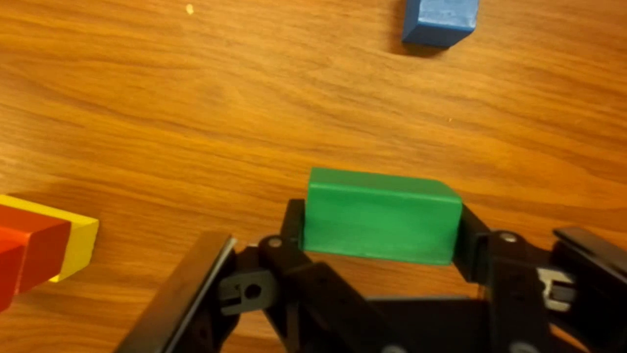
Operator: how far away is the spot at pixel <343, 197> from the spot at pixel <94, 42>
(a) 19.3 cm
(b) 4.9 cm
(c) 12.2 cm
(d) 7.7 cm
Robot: (a) 19.3 cm
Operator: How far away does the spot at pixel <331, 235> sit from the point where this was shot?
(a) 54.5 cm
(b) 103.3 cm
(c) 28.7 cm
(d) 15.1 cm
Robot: (d) 15.1 cm
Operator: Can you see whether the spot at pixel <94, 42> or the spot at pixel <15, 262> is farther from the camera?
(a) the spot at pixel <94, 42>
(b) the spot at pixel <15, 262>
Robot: (a) the spot at pixel <94, 42>
